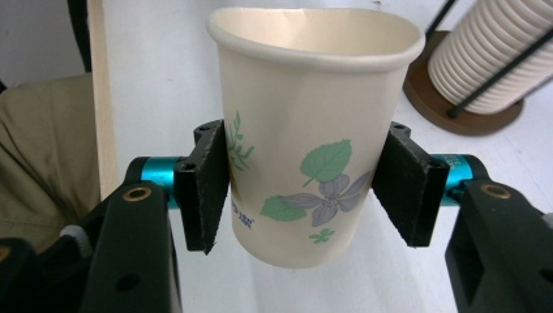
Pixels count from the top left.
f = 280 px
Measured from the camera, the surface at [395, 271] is 184 millimetres away.
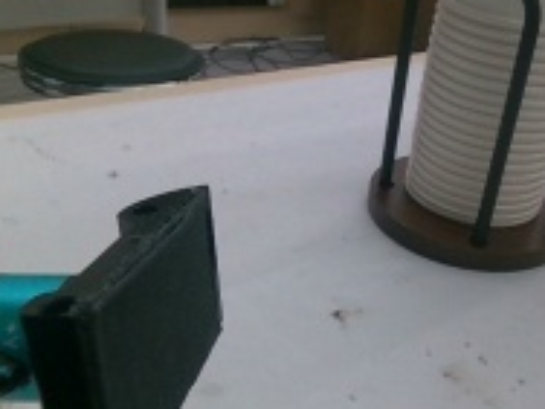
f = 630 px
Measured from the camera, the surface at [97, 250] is 286 millimetres away.
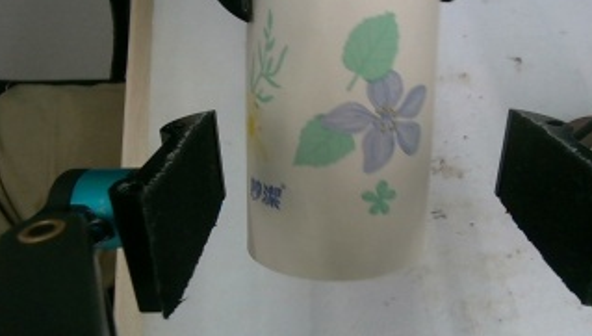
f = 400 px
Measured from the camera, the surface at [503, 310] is 212 millimetres away.
